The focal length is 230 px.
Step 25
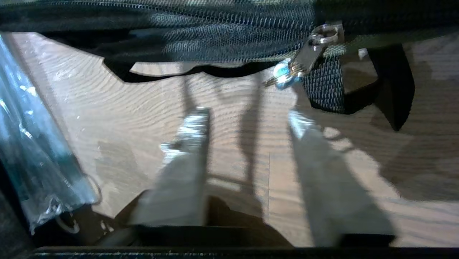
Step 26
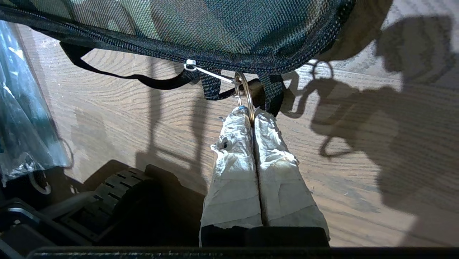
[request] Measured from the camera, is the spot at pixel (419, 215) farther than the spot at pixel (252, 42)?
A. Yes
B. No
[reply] A. Yes
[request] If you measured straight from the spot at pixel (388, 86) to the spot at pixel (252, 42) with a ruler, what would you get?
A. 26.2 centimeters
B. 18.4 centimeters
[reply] B. 18.4 centimeters
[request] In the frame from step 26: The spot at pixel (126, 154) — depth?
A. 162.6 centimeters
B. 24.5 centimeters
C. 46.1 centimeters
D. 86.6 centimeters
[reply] C. 46.1 centimeters
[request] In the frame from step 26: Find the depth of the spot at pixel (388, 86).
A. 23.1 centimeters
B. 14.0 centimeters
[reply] A. 23.1 centimeters
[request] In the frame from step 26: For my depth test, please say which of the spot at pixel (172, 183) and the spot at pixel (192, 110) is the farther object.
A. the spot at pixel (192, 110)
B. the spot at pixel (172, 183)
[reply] B. the spot at pixel (172, 183)
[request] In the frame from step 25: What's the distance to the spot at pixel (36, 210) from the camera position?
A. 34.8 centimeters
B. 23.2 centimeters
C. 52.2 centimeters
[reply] C. 52.2 centimeters
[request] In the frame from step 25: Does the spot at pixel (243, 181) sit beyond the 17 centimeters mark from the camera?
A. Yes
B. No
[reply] A. Yes
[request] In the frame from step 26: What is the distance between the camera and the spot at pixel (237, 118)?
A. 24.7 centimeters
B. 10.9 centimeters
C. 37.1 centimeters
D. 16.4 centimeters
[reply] B. 10.9 centimeters
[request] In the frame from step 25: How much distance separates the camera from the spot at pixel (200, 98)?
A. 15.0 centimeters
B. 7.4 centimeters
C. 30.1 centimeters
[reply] C. 30.1 centimeters
